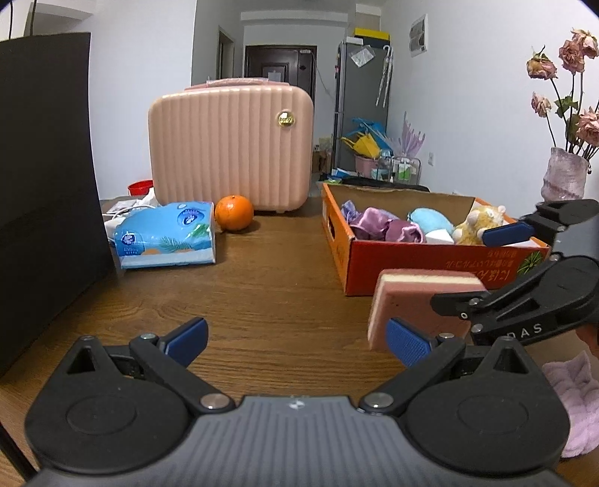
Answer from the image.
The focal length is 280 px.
Between the surface at x=154, y=195 and the surface at x=333, y=236, which is further from where the shot was taken?

the surface at x=154, y=195

Which of these two is further from the camera: the surface at x=161, y=370, the surface at x=462, y=68?

the surface at x=462, y=68

i need the depth for the surface at x=402, y=223
I need it in meters.

0.294 meters

Out of the surface at x=453, y=63 and the surface at x=276, y=54, which is closer in?

the surface at x=453, y=63

I want to know how far the surface at x=276, y=54 is from the surface at x=154, y=195. I need it in meters.

4.487 meters

Distance from the surface at x=161, y=370 to the surface at x=462, y=68, in meters?

1.840 meters

How far from the surface at x=453, y=63 is the surface at x=402, y=223, in meters?

1.698 meters

